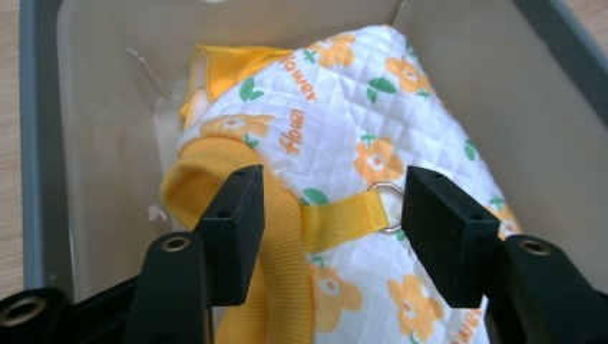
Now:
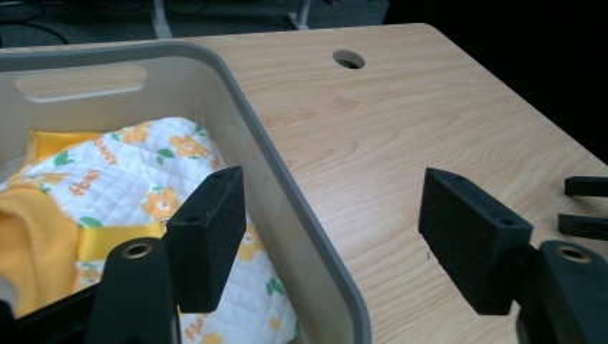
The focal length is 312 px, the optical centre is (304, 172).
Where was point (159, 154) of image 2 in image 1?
[372, 85]
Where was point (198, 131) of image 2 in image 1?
[408, 48]
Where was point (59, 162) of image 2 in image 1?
[246, 95]
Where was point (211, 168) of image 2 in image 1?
[444, 112]
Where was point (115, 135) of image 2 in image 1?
[309, 54]
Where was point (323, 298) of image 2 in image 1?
out of view
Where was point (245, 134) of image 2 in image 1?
[530, 61]
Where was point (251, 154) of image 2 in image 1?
[533, 96]
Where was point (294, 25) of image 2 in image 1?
out of view
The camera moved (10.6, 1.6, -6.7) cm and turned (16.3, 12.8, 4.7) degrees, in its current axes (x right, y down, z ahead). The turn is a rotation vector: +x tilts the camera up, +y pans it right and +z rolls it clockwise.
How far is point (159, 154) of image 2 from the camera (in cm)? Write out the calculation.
Match in image 1: (372, 85)
Lens distortion: small
Corrected for the turn = (372, 85) rotated by (-16.3, -12.8, -4.7) degrees = (296, 175)
Disparity in x = 296 - 159 = 137 px
Pixels from centre = 296 - 304 = -8 px
Depth = (focal length * move right - pixels from centre * move ahead) / disparity = (312 * 10.6 - (-8) * (-6.7)) / 137 = (3307.2 - 53.6) / 137 = 3253.6 / 137 = 23.7 cm
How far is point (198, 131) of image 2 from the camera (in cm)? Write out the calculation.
Match in image 1: (408, 48)
Lens distortion: small
Corrected for the turn = (408, 48) rotated by (-16.3, -12.8, -4.7) degrees = (324, 141)
Disparity in x = 324 - 198 = 126 px
Pixels from centre = 324 - 304 = 20 px
Depth = (focal length * move right - pixels from centre * move ahead) / disparity = (312 * 10.6 - 20 * (-6.7)) / 126 = (3307.2 - (-134)) / 126 = 3441.2 / 126 = 27.3 cm
